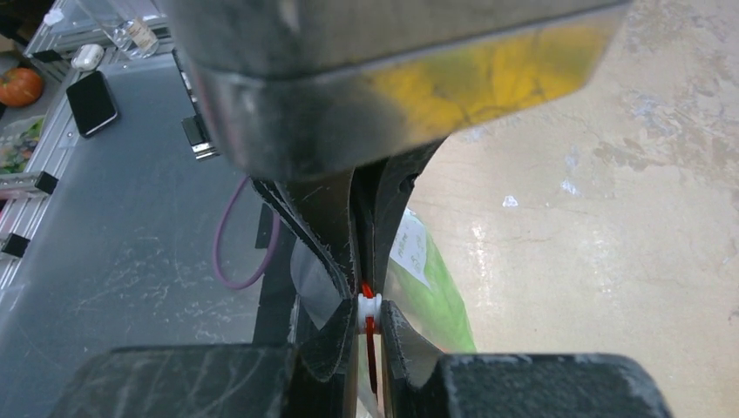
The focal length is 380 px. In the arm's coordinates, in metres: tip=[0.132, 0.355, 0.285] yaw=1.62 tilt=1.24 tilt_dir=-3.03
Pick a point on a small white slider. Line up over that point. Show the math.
Small white slider: at (369, 308)
Spot straight below the gripper: (370, 306)
Offset right in the picture ≈ 0.001 m
Offset up in the picture ≈ -0.001 m
Picture right, in the arm's axes = (cos(yaw), sin(yaw)) = (cos(1.62), sin(1.62)) = (-0.049, 0.999)
Picture up, in the arm's axes = (-sin(yaw), cos(yaw)) = (-0.999, -0.049)
Move = offset right × picture right + offset up × picture up = 0.001 × (-0.049, 0.999) + (-0.001) × (-0.999, -0.049) = (0.001, 0.001) m
New position = tip + move = (0.132, 0.355) + (0.001, 0.001) = (0.133, 0.356) m
Length of the move = √(0.001² + 0.001²) = 0.001 m
Lined up before the move (within 0.02 m)? 0.001 < 0.02, so yes
